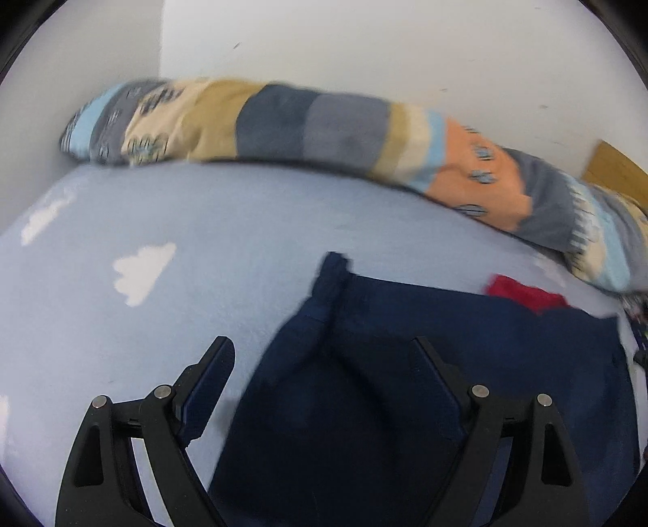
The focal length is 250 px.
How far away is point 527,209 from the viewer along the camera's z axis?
27.4 centimetres

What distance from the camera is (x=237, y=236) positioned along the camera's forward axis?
250 millimetres

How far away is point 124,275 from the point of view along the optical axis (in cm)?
19.6

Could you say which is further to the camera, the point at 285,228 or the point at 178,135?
the point at 178,135

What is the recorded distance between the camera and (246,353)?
168mm

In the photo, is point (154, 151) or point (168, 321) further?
point (154, 151)

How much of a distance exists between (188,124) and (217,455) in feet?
1.436

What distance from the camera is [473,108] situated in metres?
0.593

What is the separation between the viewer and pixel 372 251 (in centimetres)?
25.6

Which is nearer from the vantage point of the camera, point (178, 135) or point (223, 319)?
point (223, 319)

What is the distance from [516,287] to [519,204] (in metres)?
0.157

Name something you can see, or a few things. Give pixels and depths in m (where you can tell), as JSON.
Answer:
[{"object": "bed", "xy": [203, 211], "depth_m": 0.274}, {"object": "dark blue cloth garment", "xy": [405, 365]}]

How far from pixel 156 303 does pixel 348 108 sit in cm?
33.2

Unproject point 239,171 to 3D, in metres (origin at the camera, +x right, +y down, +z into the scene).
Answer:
(-0.127, -0.154, 0.348)

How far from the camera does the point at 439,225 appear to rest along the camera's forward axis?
30.9cm

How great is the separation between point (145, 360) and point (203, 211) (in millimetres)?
190

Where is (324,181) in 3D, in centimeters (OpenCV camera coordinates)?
(0.3, -13.2, 34.8)

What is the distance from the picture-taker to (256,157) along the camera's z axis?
1.116 ft
